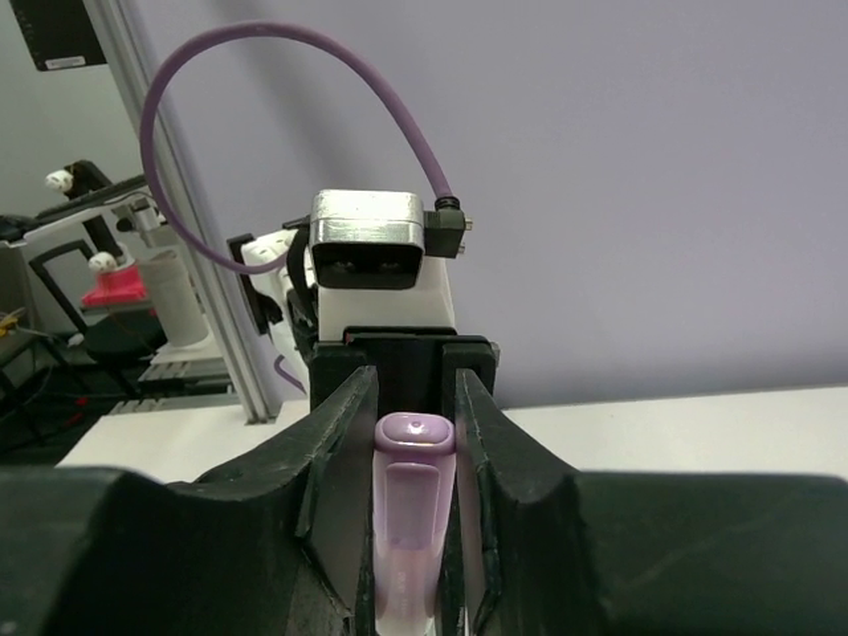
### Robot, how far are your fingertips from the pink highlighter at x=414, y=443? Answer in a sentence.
Measured at the fingertips, my distance to the pink highlighter at x=414, y=443 is 1.9 centimeters.

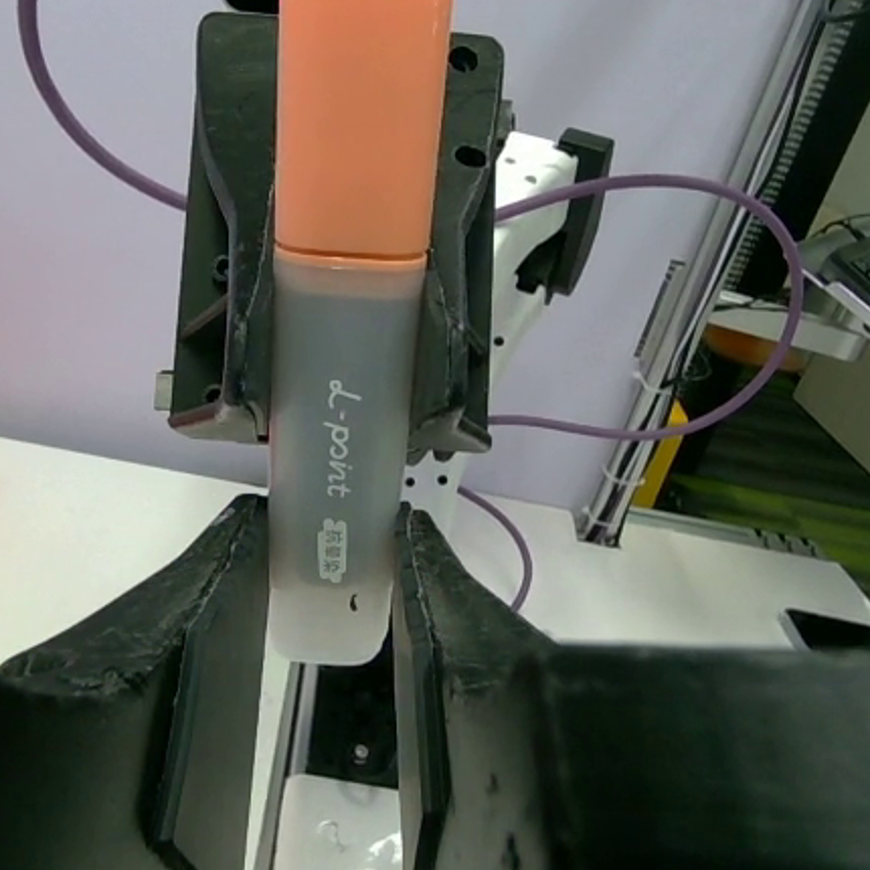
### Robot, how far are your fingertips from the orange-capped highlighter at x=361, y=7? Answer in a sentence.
Measured at the fingertips, my distance to the orange-capped highlighter at x=361, y=7 is 8.7 centimeters.

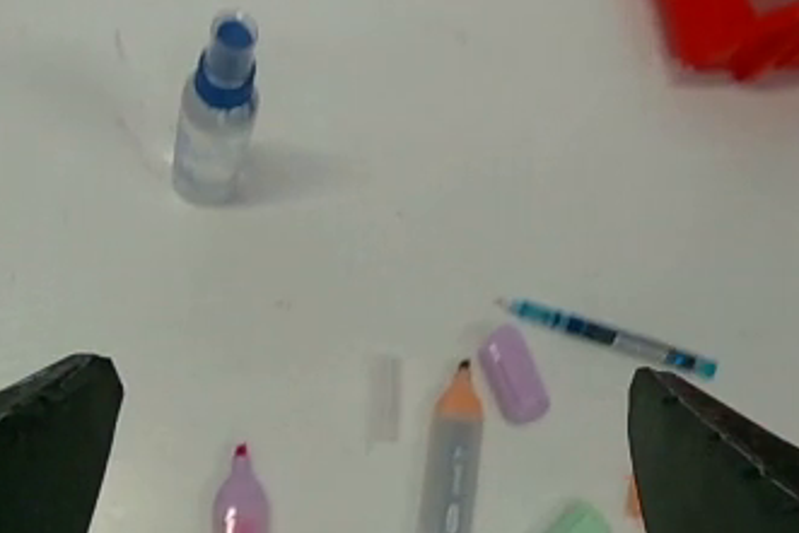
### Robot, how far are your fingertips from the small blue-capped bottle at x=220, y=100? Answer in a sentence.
Measured at the fingertips, my distance to the small blue-capped bottle at x=220, y=100 is 24.1 centimeters.

